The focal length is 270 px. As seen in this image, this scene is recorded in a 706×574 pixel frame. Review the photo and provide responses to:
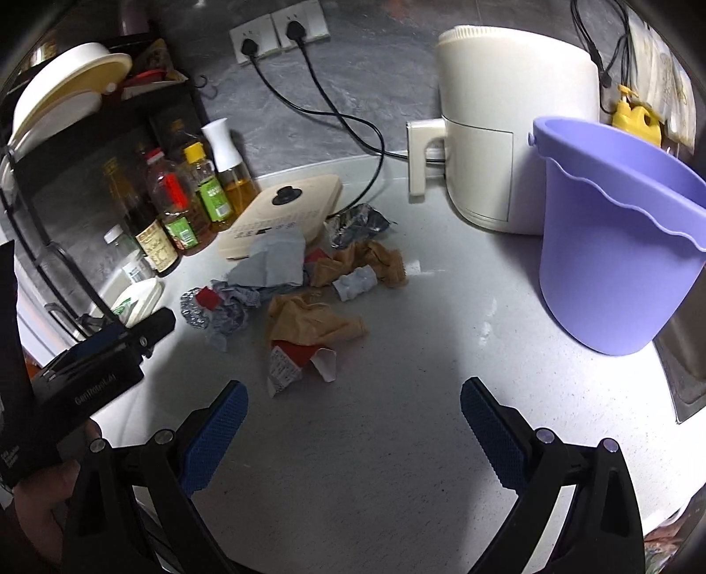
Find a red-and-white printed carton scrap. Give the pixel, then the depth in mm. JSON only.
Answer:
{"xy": [295, 362], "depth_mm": 210}

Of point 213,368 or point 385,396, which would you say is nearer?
point 385,396

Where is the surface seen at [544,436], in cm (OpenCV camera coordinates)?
(5.9, 4.1, 6.1)

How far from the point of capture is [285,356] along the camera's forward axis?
21.2cm

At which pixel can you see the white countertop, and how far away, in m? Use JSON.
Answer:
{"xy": [397, 442], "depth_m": 0.171}

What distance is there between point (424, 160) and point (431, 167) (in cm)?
14.2

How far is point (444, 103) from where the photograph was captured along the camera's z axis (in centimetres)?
26.0

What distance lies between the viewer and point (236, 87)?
361 millimetres

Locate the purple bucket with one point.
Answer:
[618,247]

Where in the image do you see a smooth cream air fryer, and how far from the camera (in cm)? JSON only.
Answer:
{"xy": [508, 111], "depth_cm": 18.4}

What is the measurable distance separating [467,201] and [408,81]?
10.01 inches

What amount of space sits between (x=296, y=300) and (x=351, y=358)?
0.221 feet

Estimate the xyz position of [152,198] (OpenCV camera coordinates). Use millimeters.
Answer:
(-357, -184, 359)

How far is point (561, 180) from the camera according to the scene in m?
0.123

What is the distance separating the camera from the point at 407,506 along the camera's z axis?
0.137 m

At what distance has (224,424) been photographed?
3.25 inches

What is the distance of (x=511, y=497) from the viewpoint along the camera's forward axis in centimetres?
12.1

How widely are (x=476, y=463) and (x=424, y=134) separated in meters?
0.356

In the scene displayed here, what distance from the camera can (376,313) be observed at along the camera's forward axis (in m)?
0.257

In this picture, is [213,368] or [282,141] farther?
[282,141]

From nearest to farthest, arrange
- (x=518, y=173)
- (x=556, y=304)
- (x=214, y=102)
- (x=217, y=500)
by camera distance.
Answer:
(x=217, y=500) → (x=556, y=304) → (x=518, y=173) → (x=214, y=102)
